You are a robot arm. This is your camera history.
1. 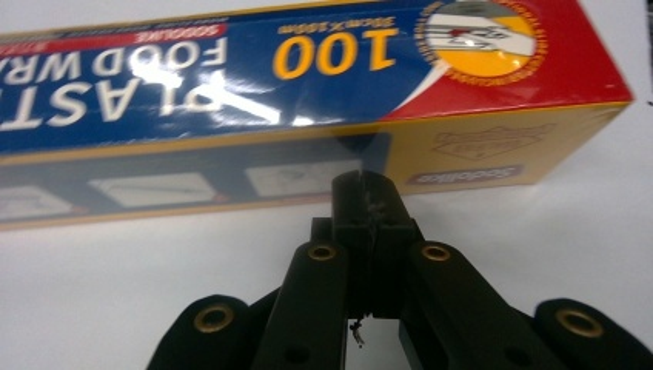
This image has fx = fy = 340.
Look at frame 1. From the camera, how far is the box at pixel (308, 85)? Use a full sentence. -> The distance from the camera to the box at pixel (308, 85) is 0.100 m.
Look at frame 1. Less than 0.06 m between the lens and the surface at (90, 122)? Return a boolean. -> False
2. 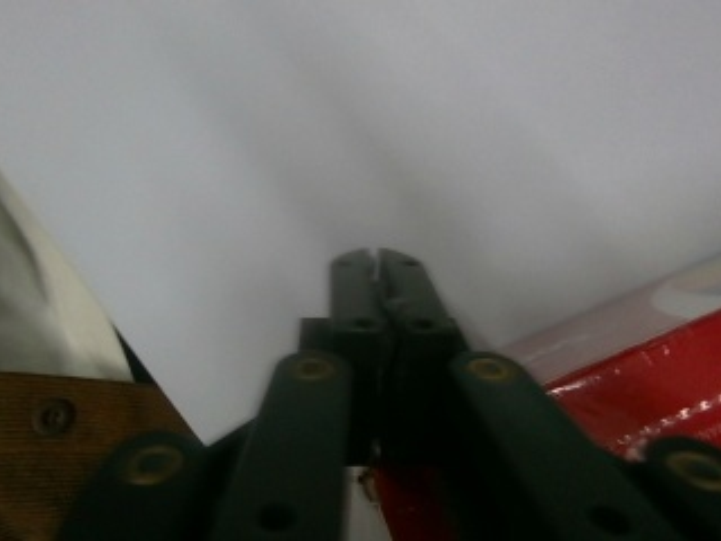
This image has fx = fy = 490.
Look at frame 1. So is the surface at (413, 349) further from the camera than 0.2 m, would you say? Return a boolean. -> False
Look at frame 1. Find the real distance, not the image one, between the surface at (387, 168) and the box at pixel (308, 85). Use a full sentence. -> The straight-line distance between the surface at (387, 168) and the box at pixel (308, 85) is 0.035 m.
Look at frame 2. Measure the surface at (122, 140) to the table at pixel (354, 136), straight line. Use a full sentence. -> The real-world distance between the surface at (122, 140) and the table at pixel (354, 136) is approximately 0.073 m.
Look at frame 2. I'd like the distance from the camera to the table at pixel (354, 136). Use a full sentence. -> Relative to the camera, the table at pixel (354, 136) sits at a depth of 0.154 m.
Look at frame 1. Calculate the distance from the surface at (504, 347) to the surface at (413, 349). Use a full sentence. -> The surface at (413, 349) lies at a distance from the surface at (504, 347) of about 0.023 m.
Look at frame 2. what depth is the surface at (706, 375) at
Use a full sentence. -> The surface at (706, 375) appears at a camera distance of 0.092 m.
